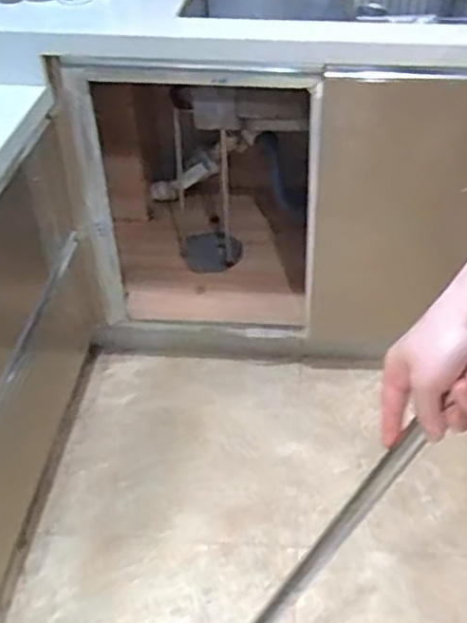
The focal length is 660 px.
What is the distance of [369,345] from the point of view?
1652 millimetres

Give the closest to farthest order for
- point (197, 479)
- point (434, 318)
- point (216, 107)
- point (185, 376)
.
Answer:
point (434, 318) → point (216, 107) → point (197, 479) → point (185, 376)

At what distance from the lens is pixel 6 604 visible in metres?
1.227

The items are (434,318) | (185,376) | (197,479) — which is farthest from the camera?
(185,376)

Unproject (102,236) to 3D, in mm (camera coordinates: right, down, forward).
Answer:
(-268, -157, 1371)

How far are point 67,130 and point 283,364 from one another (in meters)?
0.738

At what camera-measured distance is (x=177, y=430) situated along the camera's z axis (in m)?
1.483

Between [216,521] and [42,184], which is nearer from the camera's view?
[216,521]

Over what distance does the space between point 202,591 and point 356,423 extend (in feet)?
1.503

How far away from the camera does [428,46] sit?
3.413 feet

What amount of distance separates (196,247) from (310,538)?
2.594ft

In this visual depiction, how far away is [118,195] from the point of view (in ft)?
5.654

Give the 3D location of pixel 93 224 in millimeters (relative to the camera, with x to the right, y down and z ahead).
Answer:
(-283, -179, 1344)

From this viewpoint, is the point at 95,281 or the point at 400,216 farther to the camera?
the point at 400,216

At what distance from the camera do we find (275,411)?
1.500 meters

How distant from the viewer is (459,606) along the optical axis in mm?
1212

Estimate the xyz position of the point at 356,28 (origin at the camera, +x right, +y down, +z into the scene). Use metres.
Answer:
(0.213, -0.492, 1.078)

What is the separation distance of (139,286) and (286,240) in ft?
1.261

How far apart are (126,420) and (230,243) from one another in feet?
1.692

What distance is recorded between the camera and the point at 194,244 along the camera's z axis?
1762 mm

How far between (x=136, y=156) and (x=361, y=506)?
1280mm

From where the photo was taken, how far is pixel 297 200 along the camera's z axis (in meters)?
1.615

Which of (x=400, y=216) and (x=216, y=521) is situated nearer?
(x=216, y=521)
